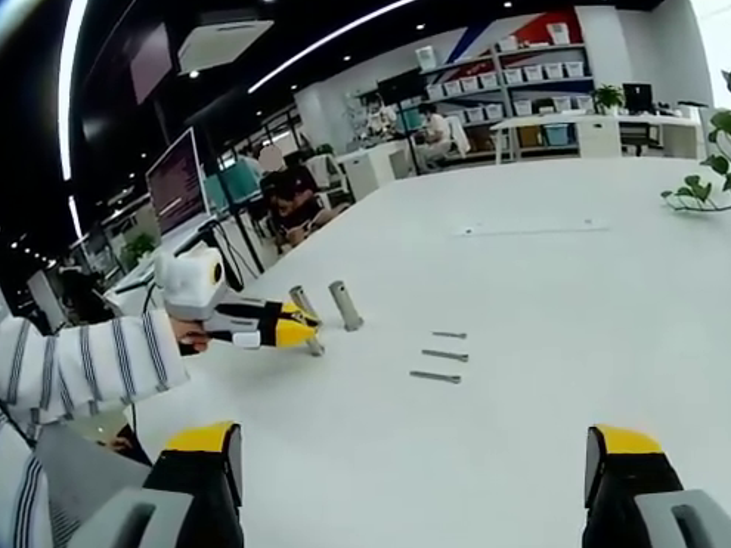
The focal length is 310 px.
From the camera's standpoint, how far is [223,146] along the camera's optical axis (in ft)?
5.675

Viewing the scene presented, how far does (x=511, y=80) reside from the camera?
3.993 m

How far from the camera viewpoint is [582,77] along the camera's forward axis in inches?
128.02

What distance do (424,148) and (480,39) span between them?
2.636 metres

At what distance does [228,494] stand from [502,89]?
18.466 feet

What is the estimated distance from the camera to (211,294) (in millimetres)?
318

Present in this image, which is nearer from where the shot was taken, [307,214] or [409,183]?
[409,183]

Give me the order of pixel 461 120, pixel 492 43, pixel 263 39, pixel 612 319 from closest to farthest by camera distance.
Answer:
pixel 612 319, pixel 263 39, pixel 492 43, pixel 461 120

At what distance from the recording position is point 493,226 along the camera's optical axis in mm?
538

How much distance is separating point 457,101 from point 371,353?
5700 millimetres

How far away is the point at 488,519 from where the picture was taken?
0.145m

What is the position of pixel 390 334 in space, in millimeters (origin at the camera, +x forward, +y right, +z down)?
(364, 29, 71)

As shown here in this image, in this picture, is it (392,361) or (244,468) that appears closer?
(244,468)

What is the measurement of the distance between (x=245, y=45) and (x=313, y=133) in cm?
320.8

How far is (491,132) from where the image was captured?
474.3cm

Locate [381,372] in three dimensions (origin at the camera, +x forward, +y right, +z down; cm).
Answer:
(31.1, 1.6, 10.2)

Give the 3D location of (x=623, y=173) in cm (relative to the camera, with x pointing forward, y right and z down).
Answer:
(58.6, 66.5, -28.1)

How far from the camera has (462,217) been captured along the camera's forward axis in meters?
0.626

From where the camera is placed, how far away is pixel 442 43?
4430 millimetres

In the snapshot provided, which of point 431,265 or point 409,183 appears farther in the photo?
point 409,183

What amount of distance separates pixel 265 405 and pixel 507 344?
273mm

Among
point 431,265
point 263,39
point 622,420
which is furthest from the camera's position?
point 263,39

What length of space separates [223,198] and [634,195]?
2.061 metres
